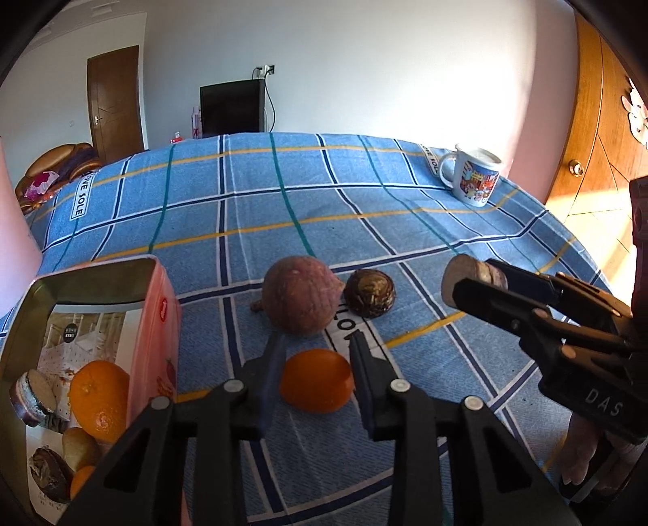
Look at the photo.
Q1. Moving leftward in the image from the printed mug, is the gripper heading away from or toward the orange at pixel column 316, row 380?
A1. toward

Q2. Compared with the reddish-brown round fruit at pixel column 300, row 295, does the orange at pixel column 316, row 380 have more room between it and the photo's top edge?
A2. yes

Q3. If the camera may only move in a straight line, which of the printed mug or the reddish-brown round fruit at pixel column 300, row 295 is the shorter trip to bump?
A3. the reddish-brown round fruit

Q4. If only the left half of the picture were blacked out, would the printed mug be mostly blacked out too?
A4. no

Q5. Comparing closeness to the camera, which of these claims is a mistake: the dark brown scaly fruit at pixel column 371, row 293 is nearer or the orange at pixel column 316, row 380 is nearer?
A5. the dark brown scaly fruit is nearer

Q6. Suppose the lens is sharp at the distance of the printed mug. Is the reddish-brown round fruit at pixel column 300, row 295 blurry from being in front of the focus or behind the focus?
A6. in front of the focus

